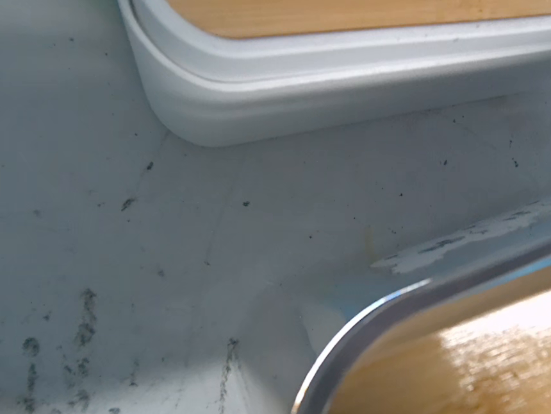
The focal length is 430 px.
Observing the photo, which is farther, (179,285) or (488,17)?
(179,285)

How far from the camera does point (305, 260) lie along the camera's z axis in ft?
0.55

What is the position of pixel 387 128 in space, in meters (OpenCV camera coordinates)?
(0.046, -0.030, 0.176)

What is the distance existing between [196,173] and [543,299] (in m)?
0.12

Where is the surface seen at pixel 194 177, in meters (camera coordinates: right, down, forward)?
(-0.025, -0.008, 0.163)

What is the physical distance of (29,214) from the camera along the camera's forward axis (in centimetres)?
15.5

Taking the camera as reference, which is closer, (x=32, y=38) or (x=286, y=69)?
(x=286, y=69)

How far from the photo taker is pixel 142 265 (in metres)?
0.16

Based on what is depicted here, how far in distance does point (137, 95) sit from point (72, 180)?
0.105 feet

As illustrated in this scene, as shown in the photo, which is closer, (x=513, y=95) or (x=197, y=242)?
(x=197, y=242)

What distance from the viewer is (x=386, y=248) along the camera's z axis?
0.17 m

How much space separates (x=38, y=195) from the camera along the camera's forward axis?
0.16m

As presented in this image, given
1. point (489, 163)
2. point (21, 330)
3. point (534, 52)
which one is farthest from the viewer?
point (489, 163)

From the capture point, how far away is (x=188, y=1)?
9.5 cm

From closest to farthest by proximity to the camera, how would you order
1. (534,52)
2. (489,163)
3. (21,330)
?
(534,52) < (21,330) < (489,163)

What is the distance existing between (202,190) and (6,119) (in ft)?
0.18

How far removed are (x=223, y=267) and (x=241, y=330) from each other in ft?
0.07

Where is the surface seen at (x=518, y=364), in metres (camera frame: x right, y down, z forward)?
(0.039, 0.024, 0.062)

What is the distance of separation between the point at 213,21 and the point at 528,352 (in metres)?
0.08

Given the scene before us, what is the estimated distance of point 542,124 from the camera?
0.19 metres

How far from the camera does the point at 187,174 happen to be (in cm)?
16.2

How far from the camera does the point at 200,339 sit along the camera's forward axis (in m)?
0.16

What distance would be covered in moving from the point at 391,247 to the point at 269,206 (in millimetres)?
52
